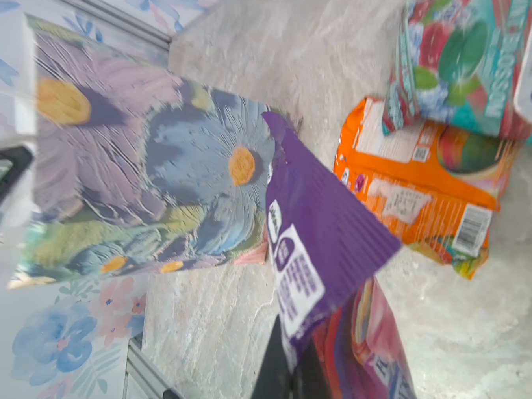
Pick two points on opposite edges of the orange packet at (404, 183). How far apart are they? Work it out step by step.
Actual size ≈ 15.3 cm
Edges: (335, 162), (495, 211)
Size in pixels = √((495 − 335)² + (211 − 162)²) = 167 px
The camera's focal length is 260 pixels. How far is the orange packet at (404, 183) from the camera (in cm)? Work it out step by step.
Depth = focal length × actual size / size in pixels = 260 × 15.3 / 167 = 23.8 cm
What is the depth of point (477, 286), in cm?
22.2
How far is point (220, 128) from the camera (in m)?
0.24
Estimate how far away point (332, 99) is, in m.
0.34
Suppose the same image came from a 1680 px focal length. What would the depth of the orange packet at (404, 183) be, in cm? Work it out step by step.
Depth = focal length × actual size / size in pixels = 1680 × 15.3 / 167 = 153.9 cm
